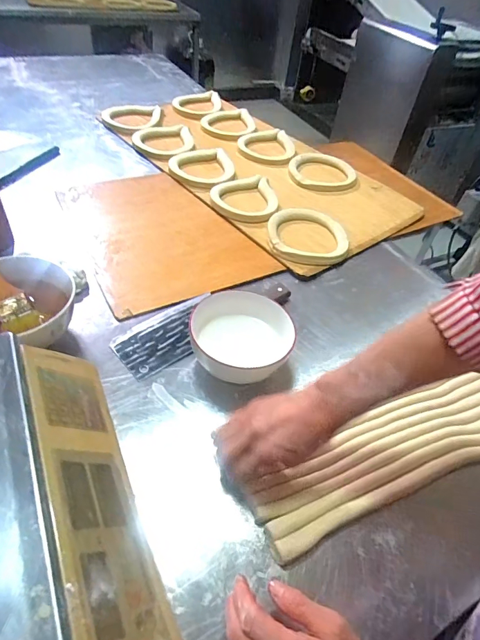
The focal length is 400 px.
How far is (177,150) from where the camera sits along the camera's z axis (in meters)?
0.99

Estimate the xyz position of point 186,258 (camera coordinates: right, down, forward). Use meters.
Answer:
(-0.096, -0.110, 0.720)

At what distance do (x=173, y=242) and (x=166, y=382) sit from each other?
315mm

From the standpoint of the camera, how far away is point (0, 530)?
11.67 inches

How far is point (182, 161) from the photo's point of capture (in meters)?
0.95

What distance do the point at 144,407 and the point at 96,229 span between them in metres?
0.40

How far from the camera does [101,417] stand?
1.495 feet

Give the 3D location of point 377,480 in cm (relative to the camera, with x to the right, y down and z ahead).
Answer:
(15.5, 18.1, 45.2)

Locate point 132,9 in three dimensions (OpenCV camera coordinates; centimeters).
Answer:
(-61.9, -178.8, 230.6)

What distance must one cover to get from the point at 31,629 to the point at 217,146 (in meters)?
1.01

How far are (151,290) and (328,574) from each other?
0.46m

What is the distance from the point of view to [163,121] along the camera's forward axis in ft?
3.75

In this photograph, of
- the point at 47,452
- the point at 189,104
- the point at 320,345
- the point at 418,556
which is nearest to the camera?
the point at 47,452

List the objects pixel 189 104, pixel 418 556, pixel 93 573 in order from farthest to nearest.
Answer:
pixel 189 104 → pixel 418 556 → pixel 93 573

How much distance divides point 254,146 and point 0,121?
2.264ft

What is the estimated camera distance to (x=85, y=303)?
0.62 meters

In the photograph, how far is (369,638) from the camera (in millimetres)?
365

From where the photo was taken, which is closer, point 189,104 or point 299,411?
point 299,411

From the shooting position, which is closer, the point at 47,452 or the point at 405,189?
the point at 47,452

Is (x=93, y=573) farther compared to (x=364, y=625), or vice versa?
(x=364, y=625)

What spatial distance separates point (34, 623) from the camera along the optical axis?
0.26 meters

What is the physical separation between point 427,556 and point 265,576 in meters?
0.18

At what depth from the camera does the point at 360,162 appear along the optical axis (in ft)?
3.52
